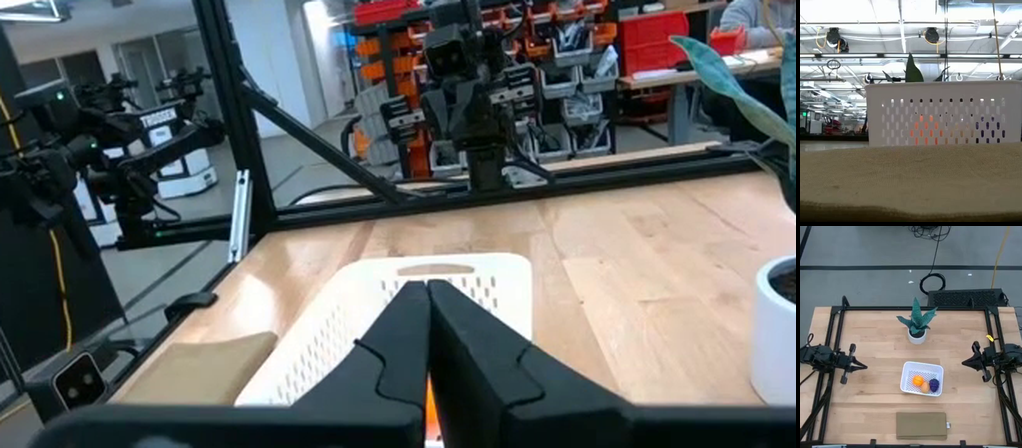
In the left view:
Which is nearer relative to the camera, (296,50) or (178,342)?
(178,342)

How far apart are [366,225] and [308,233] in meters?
0.087

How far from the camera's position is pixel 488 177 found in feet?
2.377

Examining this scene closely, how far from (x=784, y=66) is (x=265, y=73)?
4592 millimetres

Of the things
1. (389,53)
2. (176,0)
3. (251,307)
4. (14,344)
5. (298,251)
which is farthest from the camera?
(176,0)

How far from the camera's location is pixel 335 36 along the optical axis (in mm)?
4410

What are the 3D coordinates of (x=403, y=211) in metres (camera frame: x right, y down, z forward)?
(0.007, -0.018, 0.737)

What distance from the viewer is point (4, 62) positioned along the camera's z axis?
1873 mm

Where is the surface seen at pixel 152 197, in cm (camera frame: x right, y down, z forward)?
(-38.4, -4.1, 76.3)

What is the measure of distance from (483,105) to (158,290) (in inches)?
98.30

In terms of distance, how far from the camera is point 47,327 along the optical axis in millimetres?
1966

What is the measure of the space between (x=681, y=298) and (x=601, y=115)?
67.16 inches

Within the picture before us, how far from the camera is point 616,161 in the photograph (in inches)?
30.21

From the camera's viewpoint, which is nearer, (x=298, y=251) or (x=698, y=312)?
(x=698, y=312)

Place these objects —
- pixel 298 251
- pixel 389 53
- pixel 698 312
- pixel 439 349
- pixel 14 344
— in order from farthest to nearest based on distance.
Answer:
1. pixel 389 53
2. pixel 14 344
3. pixel 298 251
4. pixel 698 312
5. pixel 439 349

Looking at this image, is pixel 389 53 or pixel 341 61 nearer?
pixel 389 53

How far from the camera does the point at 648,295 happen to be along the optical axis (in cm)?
44.5

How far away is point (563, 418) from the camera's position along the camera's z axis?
46 millimetres

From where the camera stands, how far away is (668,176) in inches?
27.47

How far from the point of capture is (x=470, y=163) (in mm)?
727

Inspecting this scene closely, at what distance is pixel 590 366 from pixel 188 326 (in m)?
0.384

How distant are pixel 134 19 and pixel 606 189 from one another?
174.09 inches

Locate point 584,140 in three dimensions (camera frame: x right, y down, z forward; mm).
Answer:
(751, -339, 2060)
